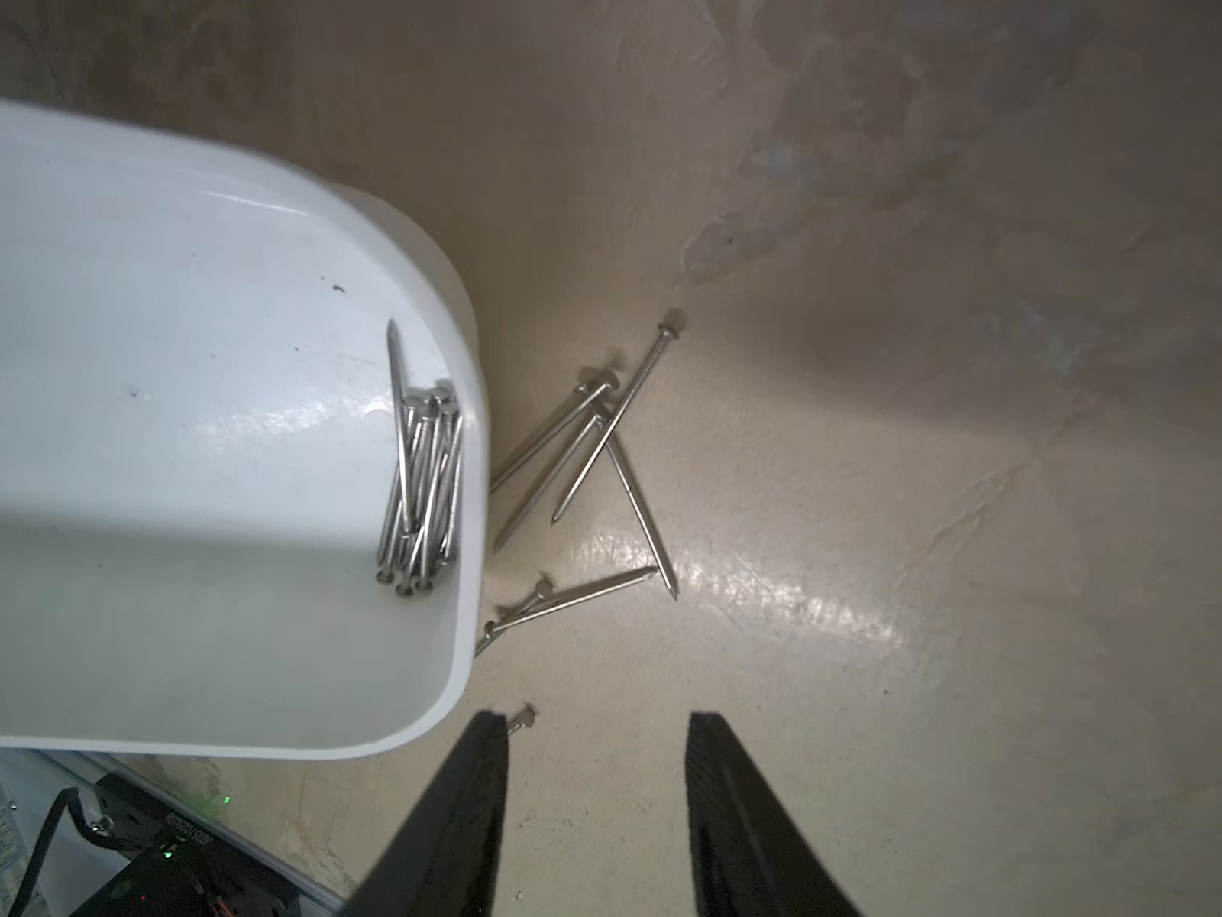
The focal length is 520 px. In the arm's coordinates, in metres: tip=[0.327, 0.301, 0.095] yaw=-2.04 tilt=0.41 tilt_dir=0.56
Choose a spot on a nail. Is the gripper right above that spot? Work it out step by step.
Nail: pixel (668, 335)
Where the gripper would land: (688, 555)
Offset right in the image ~ -0.008 m
Offset up in the image ~ 0.067 m
Image right, in the arm's axes = (cos(yaw), sin(yaw)) = (cos(-2.04), sin(-2.04)) = (-0.452, -0.892)
Image up, in the arm's axes = (-sin(yaw), cos(yaw)) = (0.892, -0.452)
Move = offset right * image right + offset up * image up = -0.008 * (-0.452, -0.892) + 0.067 * (0.892, -0.452) = (0.063, -0.023) m
New position = tip + move = (0.327, 0.301) + (0.063, -0.023) = (0.390, 0.278) m
Length of the move = sqrt(0.063**2 + (-0.023)**2) = 0.067 m
Lined up (within 0.02 m)? 0.067 >= 0.02, so no
